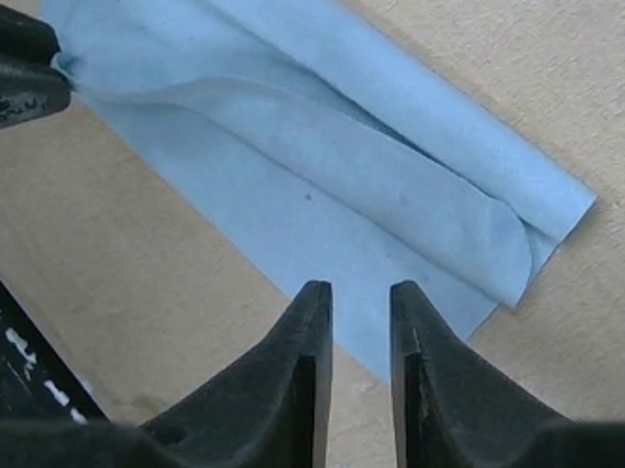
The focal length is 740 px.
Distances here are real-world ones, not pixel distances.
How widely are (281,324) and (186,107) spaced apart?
0.288 ft

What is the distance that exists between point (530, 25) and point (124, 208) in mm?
118

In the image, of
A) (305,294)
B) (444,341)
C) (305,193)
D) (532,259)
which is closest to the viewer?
(444,341)

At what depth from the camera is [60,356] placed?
229 millimetres

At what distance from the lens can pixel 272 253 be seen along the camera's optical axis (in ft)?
0.625

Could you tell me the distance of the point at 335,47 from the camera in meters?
0.166

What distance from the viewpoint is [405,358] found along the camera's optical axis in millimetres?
104

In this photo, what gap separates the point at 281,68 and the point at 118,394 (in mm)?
111

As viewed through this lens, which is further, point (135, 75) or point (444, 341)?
point (135, 75)

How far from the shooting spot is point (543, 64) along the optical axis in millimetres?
153

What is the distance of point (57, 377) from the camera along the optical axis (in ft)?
0.751

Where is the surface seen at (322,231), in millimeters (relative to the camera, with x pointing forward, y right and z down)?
(183, 3, -1)

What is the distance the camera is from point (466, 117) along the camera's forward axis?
157 millimetres

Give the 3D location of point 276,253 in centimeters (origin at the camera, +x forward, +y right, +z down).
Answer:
(19.0, -0.9, 0.5)

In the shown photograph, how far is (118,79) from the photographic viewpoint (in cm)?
19.1

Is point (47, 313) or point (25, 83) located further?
point (47, 313)

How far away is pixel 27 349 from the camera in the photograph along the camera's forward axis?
9.08 inches

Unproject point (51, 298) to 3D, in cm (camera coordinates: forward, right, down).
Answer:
(22.5, -7.8, 1.9)

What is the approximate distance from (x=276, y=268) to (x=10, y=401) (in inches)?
4.15

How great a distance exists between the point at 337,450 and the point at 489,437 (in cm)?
12.8

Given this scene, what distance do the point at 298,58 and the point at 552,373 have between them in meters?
0.094

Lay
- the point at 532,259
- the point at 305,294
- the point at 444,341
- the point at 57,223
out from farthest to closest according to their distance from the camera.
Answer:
the point at 57,223, the point at 532,259, the point at 305,294, the point at 444,341

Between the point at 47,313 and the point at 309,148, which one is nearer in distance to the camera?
the point at 309,148
